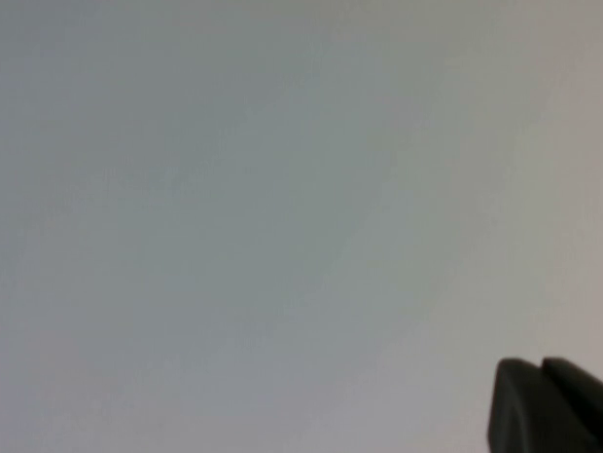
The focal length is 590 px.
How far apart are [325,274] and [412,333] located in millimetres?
77

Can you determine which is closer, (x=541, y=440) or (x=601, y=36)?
(x=541, y=440)

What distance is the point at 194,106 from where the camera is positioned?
395mm

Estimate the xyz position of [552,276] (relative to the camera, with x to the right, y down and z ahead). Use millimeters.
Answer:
(176, 35, 414)

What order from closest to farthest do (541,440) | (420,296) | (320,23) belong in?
1. (541,440)
2. (320,23)
3. (420,296)

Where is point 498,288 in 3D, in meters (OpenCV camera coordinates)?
(0.139, 0.044, 0.416)

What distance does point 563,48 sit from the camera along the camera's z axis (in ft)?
1.268

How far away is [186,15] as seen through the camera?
382mm

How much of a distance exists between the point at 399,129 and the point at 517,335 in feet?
0.558

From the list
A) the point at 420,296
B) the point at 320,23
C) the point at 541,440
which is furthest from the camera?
the point at 420,296

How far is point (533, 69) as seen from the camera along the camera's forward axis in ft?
1.278

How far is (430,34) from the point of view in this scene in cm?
38.6

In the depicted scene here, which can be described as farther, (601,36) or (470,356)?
(470,356)

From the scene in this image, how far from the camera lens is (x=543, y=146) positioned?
39.9 cm

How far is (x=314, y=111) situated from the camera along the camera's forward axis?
39.5 centimetres

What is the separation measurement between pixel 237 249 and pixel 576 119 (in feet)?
0.797

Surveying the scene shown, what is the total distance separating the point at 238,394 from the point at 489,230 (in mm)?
215

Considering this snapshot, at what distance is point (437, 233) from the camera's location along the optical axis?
0.409 meters

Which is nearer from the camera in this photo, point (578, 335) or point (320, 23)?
point (320, 23)

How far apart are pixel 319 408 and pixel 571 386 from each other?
13.84 inches

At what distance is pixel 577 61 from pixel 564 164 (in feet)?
0.216

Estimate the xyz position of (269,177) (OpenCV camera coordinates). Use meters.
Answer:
(-0.022, -0.033, 0.404)

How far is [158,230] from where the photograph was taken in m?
0.414
